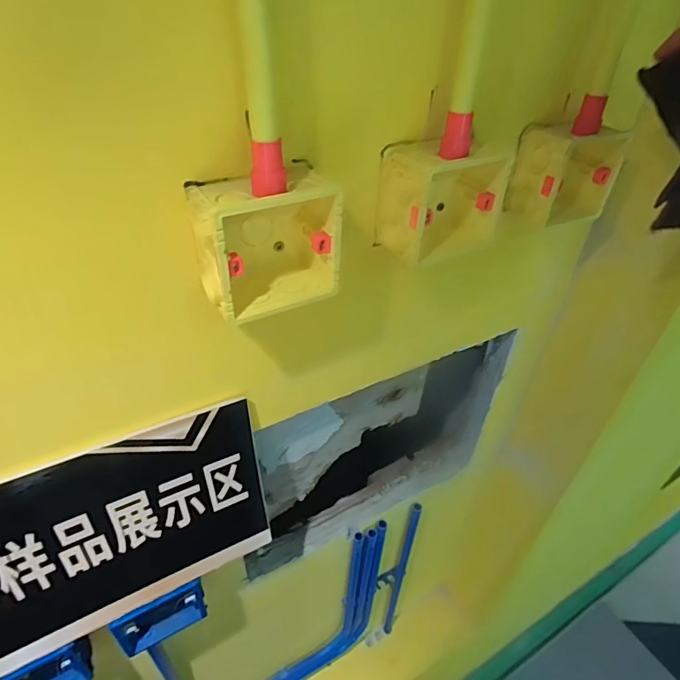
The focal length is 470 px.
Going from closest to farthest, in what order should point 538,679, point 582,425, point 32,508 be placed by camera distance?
1. point 32,508
2. point 582,425
3. point 538,679

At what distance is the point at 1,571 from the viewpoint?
1.213 feet

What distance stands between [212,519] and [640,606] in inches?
66.33

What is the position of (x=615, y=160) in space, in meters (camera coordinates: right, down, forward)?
(0.260, -0.169, 0.440)

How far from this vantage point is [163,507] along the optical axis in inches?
16.80

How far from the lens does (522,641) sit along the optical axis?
4.825 ft

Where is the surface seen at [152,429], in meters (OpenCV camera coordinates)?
(-0.156, 0.074, 0.389)

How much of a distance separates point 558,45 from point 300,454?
0.485 metres

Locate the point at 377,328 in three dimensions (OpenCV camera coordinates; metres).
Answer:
(0.037, -0.011, 0.465)

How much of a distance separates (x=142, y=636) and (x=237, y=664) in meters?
0.426

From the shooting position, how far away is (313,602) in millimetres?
900

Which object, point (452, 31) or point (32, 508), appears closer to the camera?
point (452, 31)

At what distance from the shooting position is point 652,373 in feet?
5.092

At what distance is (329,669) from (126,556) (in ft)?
2.493

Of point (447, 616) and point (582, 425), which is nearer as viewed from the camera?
point (582, 425)

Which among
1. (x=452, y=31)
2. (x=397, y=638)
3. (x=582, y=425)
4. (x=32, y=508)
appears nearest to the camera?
(x=452, y=31)

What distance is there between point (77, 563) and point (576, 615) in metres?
1.640

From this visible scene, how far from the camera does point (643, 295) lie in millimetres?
530

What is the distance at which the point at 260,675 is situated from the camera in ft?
2.813

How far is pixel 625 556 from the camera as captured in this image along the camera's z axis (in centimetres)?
157.4

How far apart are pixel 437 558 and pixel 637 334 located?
2.474 ft

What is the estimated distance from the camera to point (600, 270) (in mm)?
567

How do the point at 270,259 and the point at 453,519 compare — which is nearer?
the point at 270,259
